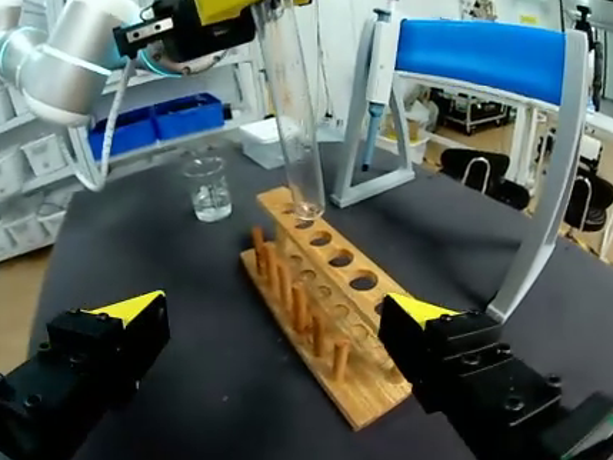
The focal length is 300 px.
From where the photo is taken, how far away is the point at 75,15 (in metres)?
0.194

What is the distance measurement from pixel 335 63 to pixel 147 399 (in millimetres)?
2853

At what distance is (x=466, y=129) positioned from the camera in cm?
280.5

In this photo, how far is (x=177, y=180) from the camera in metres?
0.577

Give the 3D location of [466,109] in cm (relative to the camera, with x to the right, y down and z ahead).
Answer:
(173.0, -120.0, 267.9)

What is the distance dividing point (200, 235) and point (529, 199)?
1.634m

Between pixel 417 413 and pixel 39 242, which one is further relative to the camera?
pixel 39 242

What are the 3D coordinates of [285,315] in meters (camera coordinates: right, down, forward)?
(-0.019, 0.082, 0.282)

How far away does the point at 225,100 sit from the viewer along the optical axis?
216.7 centimetres

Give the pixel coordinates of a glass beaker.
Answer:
(209,187)

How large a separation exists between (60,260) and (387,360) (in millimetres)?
483

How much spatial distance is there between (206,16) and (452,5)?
4385mm

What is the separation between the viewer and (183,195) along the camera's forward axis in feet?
1.726

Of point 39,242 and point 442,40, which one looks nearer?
point 442,40

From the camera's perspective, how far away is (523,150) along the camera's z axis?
145.7 centimetres

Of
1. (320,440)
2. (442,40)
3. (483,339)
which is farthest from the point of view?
(442,40)

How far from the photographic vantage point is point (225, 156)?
0.666 m

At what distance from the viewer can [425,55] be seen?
0.912ft
